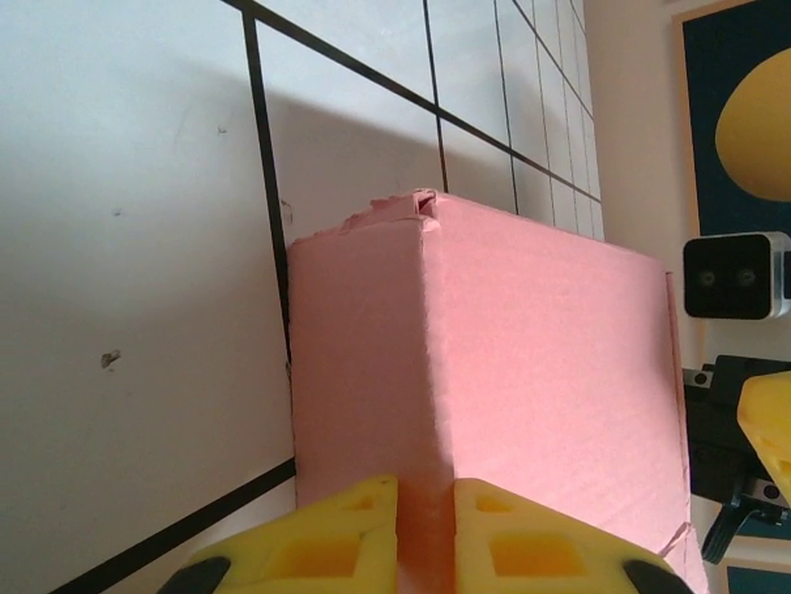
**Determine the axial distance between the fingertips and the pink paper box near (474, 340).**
16 mm

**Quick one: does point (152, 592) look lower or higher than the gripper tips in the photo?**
Lower

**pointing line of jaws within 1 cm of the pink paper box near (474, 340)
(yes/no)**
No

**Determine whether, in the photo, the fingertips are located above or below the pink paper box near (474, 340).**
Below

